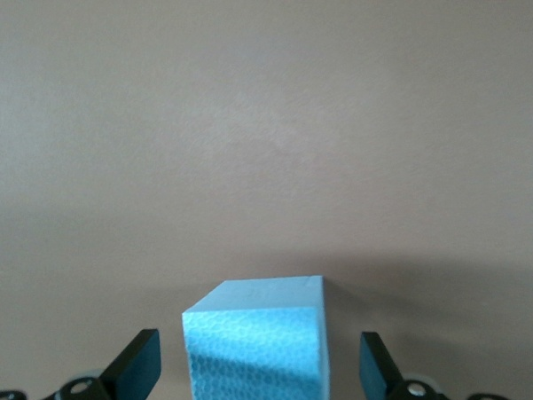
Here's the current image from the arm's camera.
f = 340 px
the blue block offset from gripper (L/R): left: 0.002m
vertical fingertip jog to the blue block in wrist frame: up: 0.015m
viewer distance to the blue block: 0.138m
